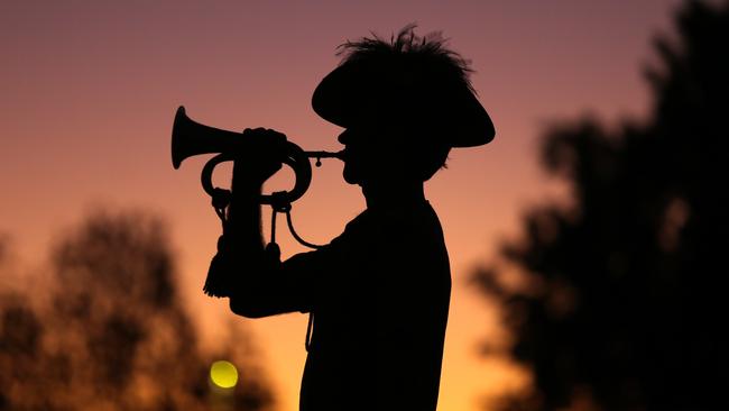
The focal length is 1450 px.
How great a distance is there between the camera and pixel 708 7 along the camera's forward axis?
1047 inches

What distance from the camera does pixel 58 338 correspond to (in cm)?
3312

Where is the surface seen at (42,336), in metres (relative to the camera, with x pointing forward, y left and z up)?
(32.62, 7.28, -2.95)

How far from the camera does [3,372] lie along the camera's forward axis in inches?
1286

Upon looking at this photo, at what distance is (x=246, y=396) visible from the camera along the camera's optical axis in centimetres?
3469

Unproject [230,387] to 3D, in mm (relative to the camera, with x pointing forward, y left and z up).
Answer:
(27000, 2504, -3405)

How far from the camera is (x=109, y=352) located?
3450 centimetres

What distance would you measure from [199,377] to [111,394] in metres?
2.13

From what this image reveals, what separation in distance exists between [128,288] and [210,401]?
3400 millimetres

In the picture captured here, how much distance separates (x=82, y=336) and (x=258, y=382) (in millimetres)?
4295

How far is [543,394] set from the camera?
26734 mm

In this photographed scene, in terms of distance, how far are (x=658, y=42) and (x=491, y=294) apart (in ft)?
18.4

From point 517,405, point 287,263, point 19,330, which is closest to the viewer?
point 287,263

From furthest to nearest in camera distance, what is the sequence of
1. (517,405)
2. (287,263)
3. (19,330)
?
(19,330) > (517,405) > (287,263)

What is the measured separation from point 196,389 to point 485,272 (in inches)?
407

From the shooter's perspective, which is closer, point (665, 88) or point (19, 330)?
point (665, 88)

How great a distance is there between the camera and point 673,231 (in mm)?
26281

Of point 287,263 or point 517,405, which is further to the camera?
point 517,405

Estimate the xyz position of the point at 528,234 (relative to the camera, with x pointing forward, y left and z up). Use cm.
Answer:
(2717, -309, -54)

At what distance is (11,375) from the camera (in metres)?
32.6

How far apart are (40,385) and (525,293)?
12.1m

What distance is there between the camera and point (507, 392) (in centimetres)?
2664

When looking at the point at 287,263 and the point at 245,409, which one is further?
the point at 245,409
